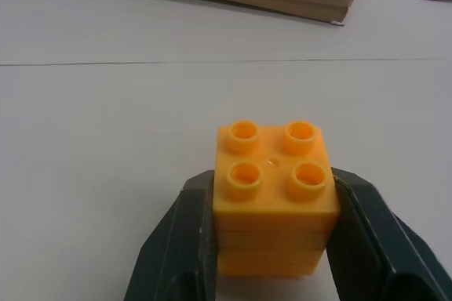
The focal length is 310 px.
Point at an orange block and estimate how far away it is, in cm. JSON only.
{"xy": [273, 202], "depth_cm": 7.4}
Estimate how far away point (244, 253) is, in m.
0.087
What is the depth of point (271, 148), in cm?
8.8
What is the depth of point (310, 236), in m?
0.080
